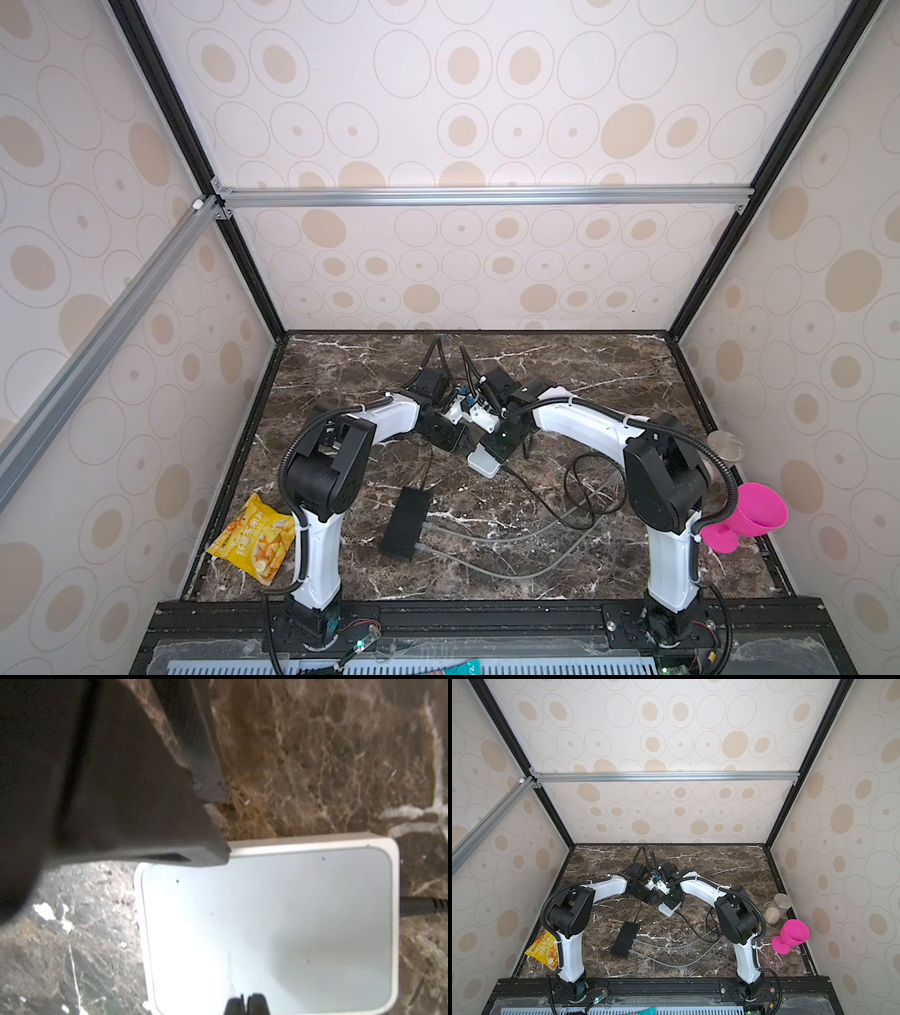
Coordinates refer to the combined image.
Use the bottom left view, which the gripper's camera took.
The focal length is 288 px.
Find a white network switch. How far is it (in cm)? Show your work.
Location: (272, 927)
Edges: (140, 938), (399, 923)
Span in pixels = sqrt((399 - 140)**2 + (938 - 923)**2) = 259 px
Real span ~ 10.3 cm
Depth = focal length * real span / span in pixels = 288 * 10.3 / 259 = 11.5 cm
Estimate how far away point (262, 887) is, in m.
0.111
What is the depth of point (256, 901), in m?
0.112
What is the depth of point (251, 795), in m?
0.127
